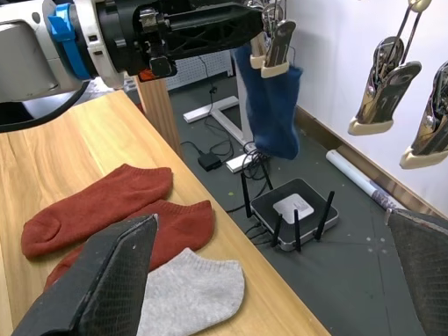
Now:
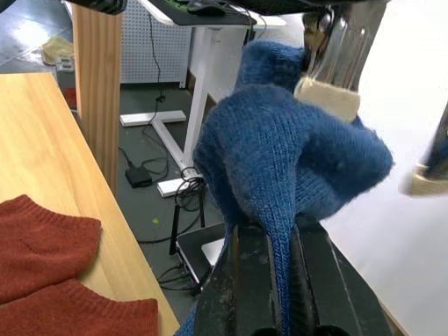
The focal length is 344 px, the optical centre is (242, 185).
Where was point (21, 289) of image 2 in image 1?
[135, 208]
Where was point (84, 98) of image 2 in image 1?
[146, 101]
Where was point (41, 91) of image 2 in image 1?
[119, 103]
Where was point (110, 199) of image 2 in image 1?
[174, 155]
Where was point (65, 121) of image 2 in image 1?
[138, 118]
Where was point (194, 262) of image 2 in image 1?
[268, 219]
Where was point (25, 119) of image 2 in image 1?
[113, 123]
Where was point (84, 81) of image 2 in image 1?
[142, 87]
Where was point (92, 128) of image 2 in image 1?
[156, 119]
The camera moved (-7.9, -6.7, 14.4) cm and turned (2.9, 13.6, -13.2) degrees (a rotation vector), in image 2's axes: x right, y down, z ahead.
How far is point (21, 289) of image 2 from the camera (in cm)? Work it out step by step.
In image 1: (135, 208)
Lens distortion: small
Corrected for the turn = (135, 208) rotated by (-2.9, -13.6, 13.2) degrees = (32, 191)
Shift in y = 191 - 289 = -98 px
Pixels from centre = 191 - 185 = 6 px
Depth = (focal length × move down - pixels from centre × move ahead) / shift = (344 × (-6.7) - 6 × 14.4) / (-98) = (-2304.8 - 86.4) / (-98) = -2391.2 / (-98) = 24.4 cm
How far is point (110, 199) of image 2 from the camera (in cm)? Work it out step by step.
In image 1: (174, 155)
Lens distortion: small
Corrected for the turn = (174, 155) rotated by (-2.9, -13.6, 13.2) degrees = (92, 145)
Shift in y = 145 - 199 = -54 px
Pixels from centre = 145 - 185 = -40 px
Depth = (focal length × move down - pixels from centre × move ahead) / shift = (344 × (-6.7) - (-40) × 14.4) / (-54) = (-2304.8 - (-576)) / (-54) = -1728.8 / (-54) = 32.0 cm
